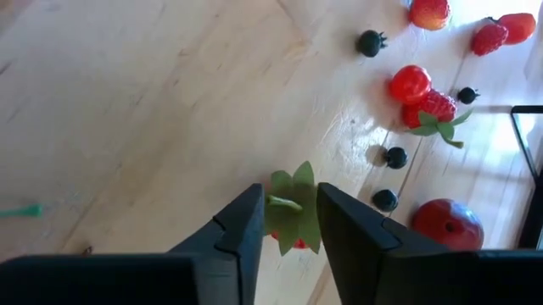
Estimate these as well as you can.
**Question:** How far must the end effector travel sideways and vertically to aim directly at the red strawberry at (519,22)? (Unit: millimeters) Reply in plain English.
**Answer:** 225 millimeters to the right and 80 millimeters up, then it's aligned.

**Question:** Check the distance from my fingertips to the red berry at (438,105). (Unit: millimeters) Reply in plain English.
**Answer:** The gap is 132 millimeters.

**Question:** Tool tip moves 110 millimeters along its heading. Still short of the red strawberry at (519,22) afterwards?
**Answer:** Yep

